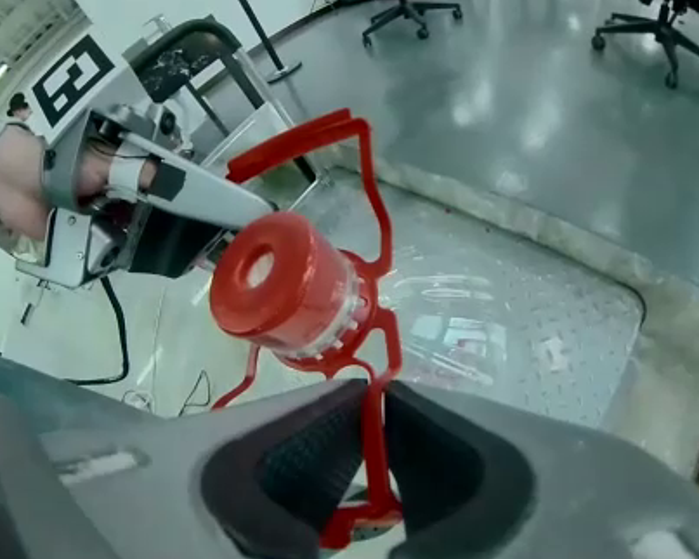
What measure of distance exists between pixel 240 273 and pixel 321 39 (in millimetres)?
2551

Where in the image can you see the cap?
(280, 282)

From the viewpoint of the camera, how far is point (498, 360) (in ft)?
1.624

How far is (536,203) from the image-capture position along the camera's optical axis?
0.484 m

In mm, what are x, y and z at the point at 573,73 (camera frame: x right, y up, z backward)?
(810, 744, -577)

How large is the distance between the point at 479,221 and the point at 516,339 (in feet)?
1.063

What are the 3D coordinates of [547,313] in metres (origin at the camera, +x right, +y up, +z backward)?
(0.434, -0.084, -0.485)

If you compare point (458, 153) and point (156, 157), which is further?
point (458, 153)

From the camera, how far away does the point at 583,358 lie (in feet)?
1.369

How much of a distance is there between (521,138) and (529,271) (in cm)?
38.0

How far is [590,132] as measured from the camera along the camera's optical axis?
480 millimetres

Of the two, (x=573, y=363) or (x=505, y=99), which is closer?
(x=573, y=363)

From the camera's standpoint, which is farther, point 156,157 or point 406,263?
point 406,263

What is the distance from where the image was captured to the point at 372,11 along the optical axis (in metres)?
1.714

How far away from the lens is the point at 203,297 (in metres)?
1.219

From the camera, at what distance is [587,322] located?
0.439 metres

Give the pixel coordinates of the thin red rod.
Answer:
(377,426)

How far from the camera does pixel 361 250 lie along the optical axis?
755 mm

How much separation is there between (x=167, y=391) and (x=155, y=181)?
1.313m
